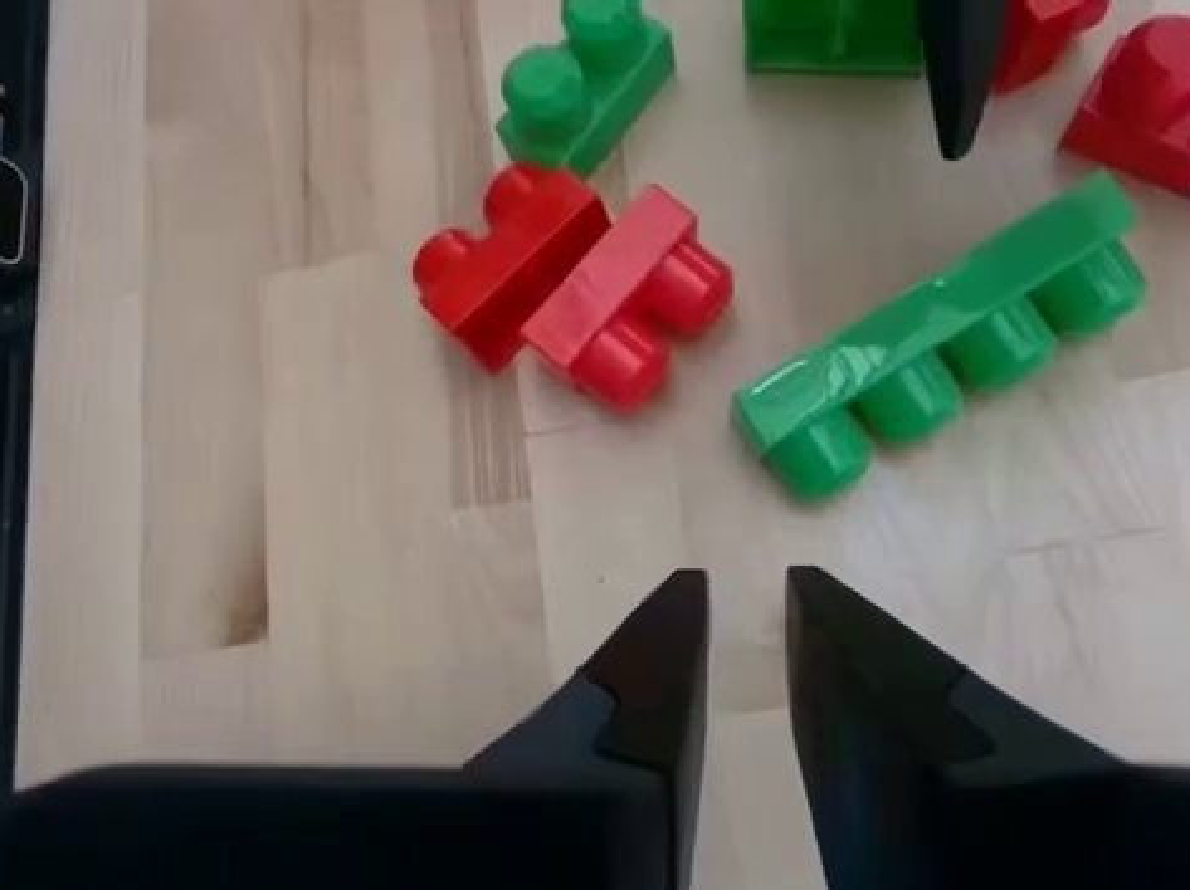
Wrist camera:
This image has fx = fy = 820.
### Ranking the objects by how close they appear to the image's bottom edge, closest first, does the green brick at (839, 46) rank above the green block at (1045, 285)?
no

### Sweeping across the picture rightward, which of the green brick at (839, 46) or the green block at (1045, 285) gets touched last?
the green block

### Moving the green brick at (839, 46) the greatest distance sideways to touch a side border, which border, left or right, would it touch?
left

